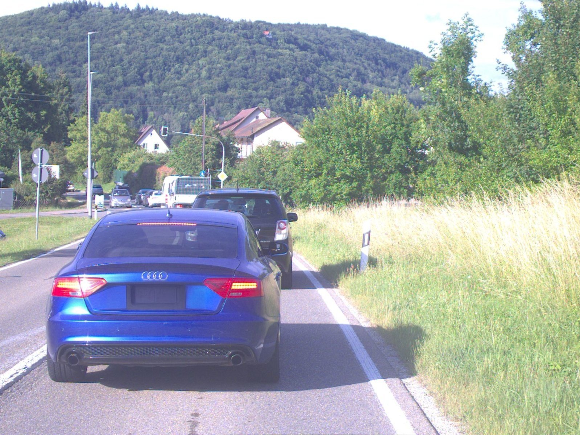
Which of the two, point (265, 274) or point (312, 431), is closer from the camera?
point (312, 431)

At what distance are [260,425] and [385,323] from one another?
6.37 m

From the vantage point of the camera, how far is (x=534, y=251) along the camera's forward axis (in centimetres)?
1582

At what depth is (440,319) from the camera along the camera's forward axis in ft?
43.8

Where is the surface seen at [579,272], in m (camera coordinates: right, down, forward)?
(3.09, 0.58, 13.21)

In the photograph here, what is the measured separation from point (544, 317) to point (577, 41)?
54.3ft

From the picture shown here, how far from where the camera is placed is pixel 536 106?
2825cm

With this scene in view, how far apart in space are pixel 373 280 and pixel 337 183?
42.9 metres

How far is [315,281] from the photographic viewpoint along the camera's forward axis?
21748 millimetres

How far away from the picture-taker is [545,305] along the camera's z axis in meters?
13.6

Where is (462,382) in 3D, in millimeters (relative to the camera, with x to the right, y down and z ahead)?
(1328, 1264, 9551)

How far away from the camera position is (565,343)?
1158 cm

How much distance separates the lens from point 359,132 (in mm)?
62769

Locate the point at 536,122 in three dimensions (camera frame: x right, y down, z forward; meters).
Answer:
(5.75, -2.20, 28.90)

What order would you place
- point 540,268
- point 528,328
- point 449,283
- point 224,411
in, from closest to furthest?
point 224,411 → point 528,328 → point 540,268 → point 449,283

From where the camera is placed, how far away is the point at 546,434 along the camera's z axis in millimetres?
7310

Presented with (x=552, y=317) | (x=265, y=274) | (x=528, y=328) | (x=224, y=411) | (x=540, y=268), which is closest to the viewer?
(x=224, y=411)

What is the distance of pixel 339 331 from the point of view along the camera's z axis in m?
13.9

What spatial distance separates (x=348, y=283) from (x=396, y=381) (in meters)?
10.2

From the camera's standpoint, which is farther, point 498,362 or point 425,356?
point 425,356

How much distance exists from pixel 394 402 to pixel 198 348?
1510mm

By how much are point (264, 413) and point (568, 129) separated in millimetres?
19098

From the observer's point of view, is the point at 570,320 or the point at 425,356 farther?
the point at 570,320
